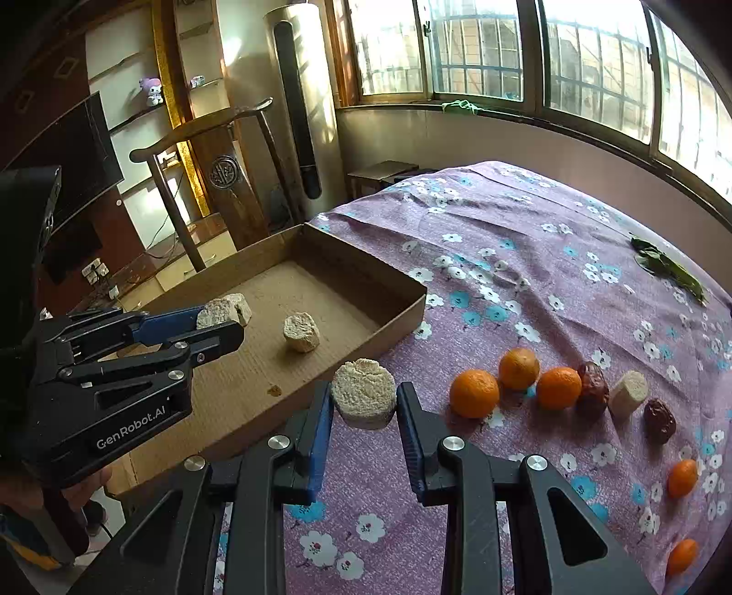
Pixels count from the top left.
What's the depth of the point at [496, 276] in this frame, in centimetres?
27.8 centimetres.
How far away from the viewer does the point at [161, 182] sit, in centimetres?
53.7 centimetres.
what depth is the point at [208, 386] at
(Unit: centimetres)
21.3 centimetres.
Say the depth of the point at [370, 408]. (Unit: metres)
0.103 metres.
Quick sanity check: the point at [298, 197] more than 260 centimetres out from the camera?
No.
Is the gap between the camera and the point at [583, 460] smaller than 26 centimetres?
Yes.
